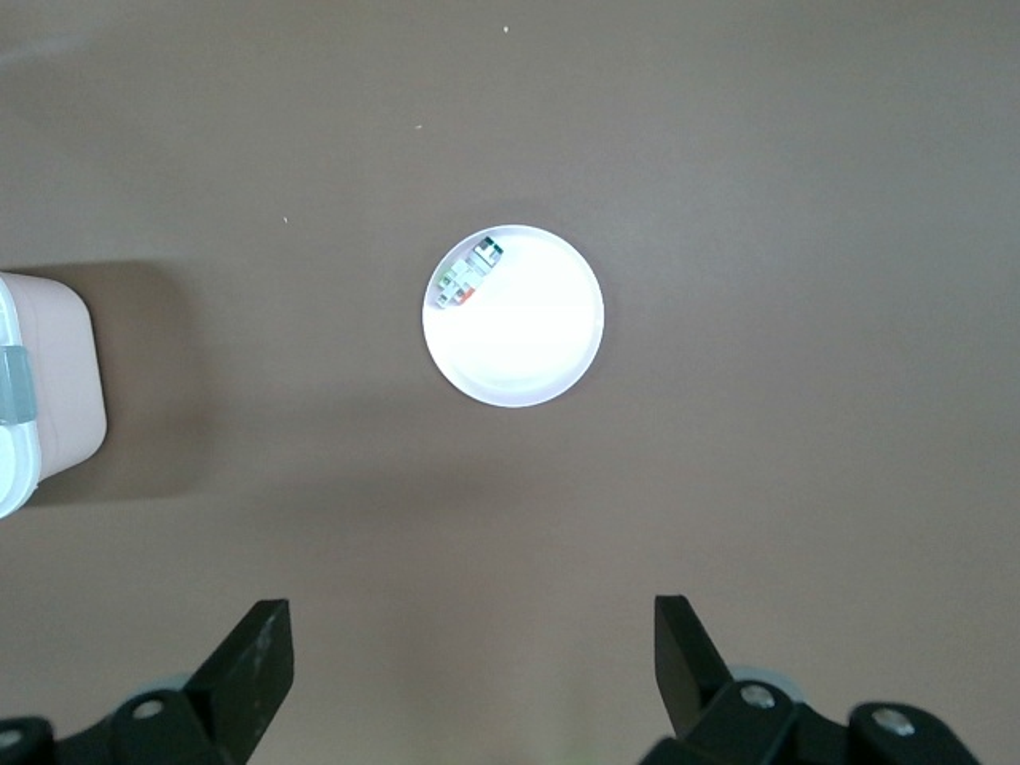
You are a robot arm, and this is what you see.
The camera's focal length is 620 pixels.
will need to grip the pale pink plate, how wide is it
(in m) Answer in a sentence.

The width across the pale pink plate works out to 0.186 m.

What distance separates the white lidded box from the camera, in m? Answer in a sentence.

The scene depth at the white lidded box is 0.559 m.

